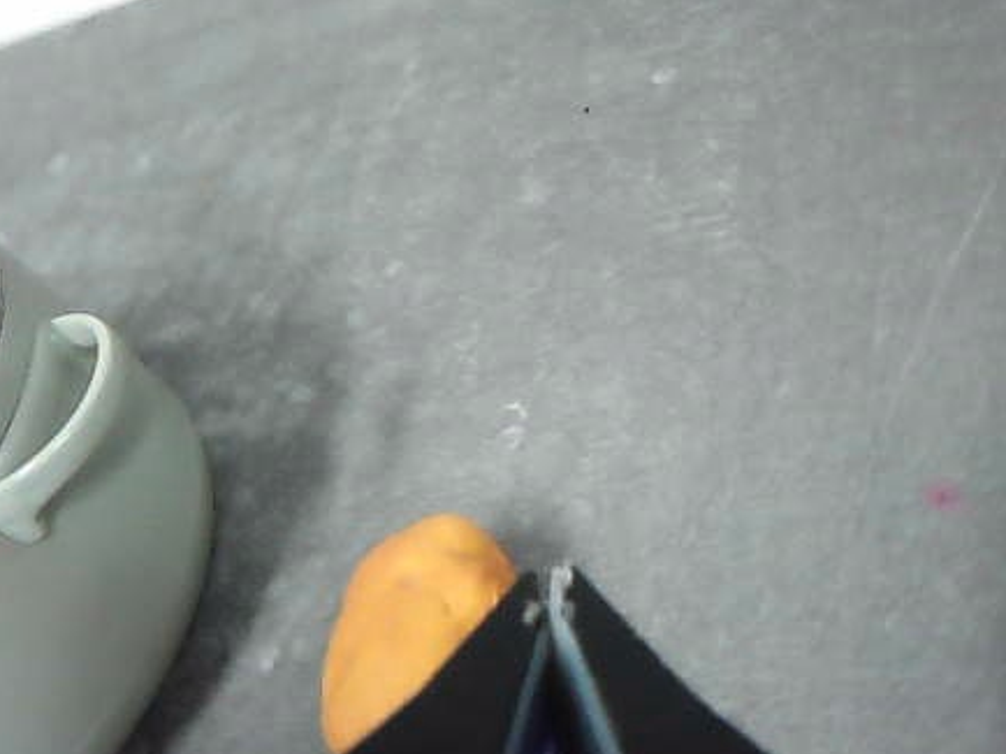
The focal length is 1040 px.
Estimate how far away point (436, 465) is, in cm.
40.8
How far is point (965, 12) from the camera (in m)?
0.450
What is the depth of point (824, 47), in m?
0.471
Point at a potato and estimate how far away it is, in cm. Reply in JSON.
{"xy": [406, 620], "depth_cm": 29.9}
